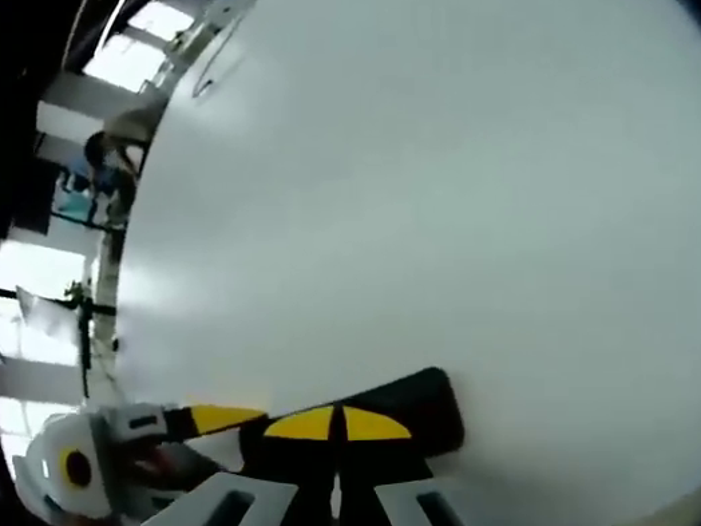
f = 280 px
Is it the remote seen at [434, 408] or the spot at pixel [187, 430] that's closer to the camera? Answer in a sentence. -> Of the remote seen at [434, 408] and the spot at pixel [187, 430], the camera is closer to the remote seen at [434, 408].
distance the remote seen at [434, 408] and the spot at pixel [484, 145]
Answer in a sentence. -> The direct distance between the remote seen at [434, 408] and the spot at pixel [484, 145] works out to 12.3 cm.
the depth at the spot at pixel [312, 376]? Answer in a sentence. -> The z-distance from the camera to the spot at pixel [312, 376] is 15.3 cm.
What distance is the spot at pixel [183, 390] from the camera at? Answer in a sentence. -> The spot at pixel [183, 390] has a depth from the camera of 24.8 cm.
